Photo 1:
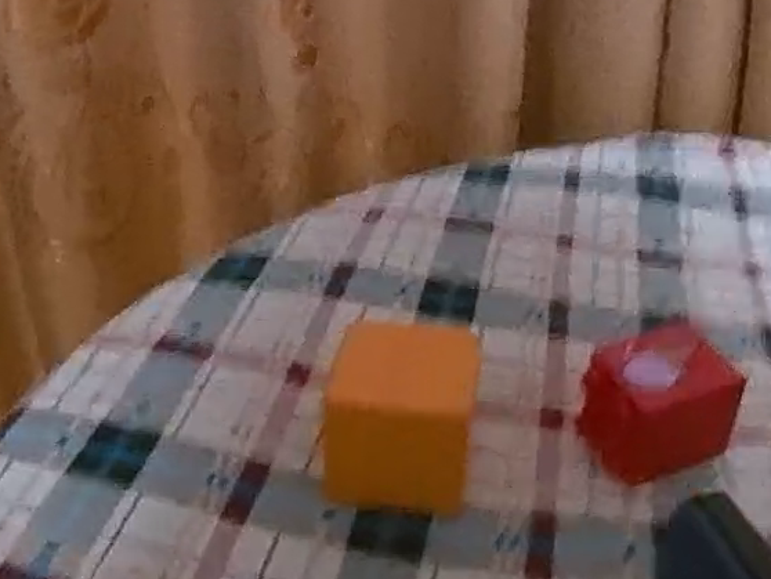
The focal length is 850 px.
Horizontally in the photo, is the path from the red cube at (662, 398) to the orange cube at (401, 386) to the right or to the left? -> left
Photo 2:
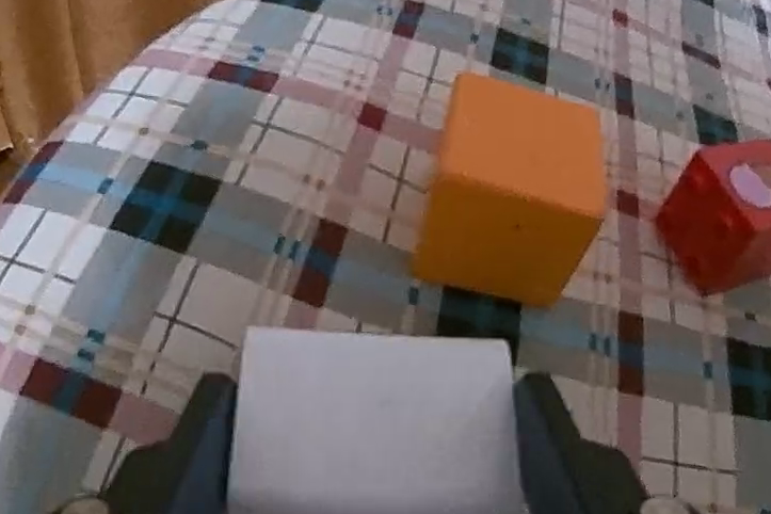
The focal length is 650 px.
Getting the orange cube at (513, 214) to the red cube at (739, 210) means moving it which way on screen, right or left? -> right
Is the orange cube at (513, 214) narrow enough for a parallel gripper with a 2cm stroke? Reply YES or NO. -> NO
